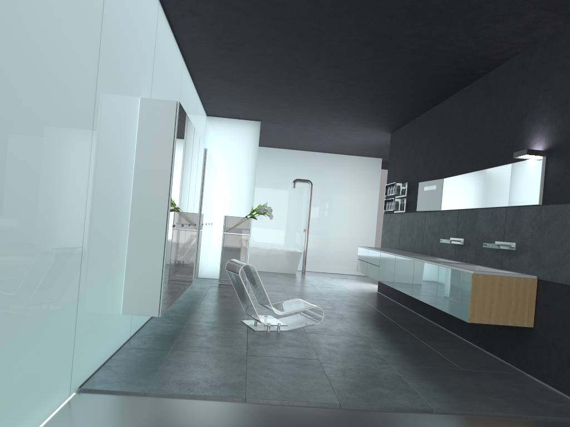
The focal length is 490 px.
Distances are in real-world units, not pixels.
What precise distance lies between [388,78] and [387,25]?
1.97 metres

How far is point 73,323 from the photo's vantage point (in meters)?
3.62

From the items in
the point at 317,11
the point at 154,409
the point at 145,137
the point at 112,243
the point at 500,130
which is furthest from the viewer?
the point at 500,130

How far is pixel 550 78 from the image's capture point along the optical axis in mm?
5456

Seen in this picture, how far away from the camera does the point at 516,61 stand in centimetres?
622

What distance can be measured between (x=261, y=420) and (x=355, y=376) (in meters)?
1.48

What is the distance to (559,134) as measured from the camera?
5195 mm

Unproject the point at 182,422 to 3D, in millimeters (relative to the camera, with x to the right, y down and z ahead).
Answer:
(-707, 1375, 3414)

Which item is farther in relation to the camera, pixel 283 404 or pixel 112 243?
pixel 112 243

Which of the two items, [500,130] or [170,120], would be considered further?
[500,130]

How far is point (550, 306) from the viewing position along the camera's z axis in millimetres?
5098

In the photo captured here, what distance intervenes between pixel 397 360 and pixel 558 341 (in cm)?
162

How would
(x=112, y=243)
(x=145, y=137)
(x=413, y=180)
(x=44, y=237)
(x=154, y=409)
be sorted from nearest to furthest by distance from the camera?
(x=44, y=237) < (x=154, y=409) < (x=112, y=243) < (x=145, y=137) < (x=413, y=180)

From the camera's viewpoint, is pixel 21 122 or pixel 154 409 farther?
pixel 154 409

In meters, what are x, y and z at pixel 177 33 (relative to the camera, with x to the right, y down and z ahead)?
(-1.40, -2.50, 6.47)

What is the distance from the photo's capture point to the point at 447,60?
6617 millimetres

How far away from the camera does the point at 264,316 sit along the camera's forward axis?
23.0 ft

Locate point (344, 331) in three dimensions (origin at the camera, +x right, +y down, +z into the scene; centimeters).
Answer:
(83, 149, 688)

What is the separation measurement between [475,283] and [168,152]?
3.52 metres

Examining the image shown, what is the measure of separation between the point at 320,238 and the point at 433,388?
10998 mm

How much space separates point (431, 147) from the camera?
8.96 m

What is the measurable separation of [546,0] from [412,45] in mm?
1703

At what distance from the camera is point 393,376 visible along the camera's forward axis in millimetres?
4902
